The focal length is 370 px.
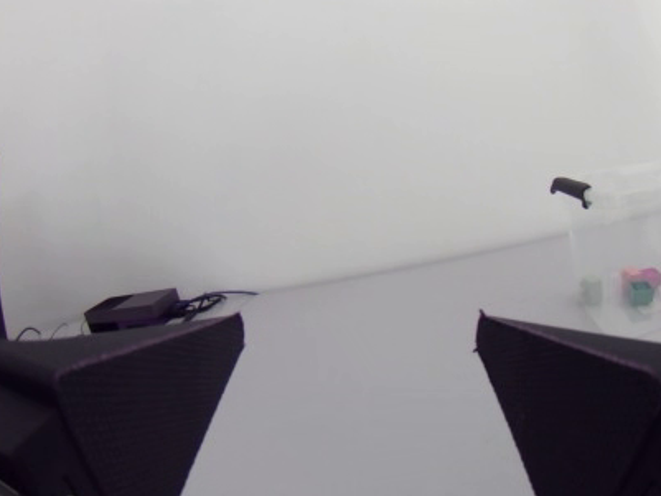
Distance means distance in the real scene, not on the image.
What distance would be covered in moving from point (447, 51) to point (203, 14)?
55.8cm

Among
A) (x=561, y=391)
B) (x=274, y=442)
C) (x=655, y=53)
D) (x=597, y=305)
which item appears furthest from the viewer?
(x=655, y=53)

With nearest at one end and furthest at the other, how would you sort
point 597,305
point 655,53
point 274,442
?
point 274,442
point 597,305
point 655,53

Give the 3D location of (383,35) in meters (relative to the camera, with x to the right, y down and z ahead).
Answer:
(0.103, -0.438, 0.677)

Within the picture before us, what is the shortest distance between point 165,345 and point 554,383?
80 millimetres

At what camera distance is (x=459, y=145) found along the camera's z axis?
0.716m

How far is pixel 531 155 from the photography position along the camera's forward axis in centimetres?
69.8

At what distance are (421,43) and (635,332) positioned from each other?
0.654 metres

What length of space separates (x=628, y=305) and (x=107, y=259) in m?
1.097

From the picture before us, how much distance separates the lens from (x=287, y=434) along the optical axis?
0.353 meters

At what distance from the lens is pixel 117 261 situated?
0.881 meters

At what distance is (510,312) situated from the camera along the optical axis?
1.575 ft

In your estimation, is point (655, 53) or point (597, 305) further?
point (655, 53)

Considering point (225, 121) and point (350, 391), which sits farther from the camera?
point (225, 121)

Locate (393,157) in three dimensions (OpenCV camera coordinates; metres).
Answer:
(0.127, -0.185, 0.740)

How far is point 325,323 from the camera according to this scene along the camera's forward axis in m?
0.606

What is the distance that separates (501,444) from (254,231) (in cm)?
66.7

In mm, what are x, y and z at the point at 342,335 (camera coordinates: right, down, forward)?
(16, 132, 554)

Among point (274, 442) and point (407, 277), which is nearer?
point (274, 442)

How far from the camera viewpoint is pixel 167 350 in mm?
71

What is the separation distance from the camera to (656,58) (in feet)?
1.894

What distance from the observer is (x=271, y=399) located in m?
0.422

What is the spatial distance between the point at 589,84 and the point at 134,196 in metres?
1.113
